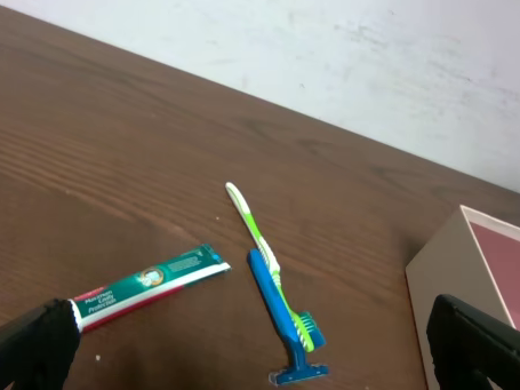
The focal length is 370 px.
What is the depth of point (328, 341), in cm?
28.5
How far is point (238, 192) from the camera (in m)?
0.377
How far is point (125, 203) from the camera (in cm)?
33.3
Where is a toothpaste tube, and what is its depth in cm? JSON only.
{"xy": [120, 297], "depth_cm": 23.9}
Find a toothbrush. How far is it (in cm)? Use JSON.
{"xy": [308, 332], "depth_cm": 27.2}
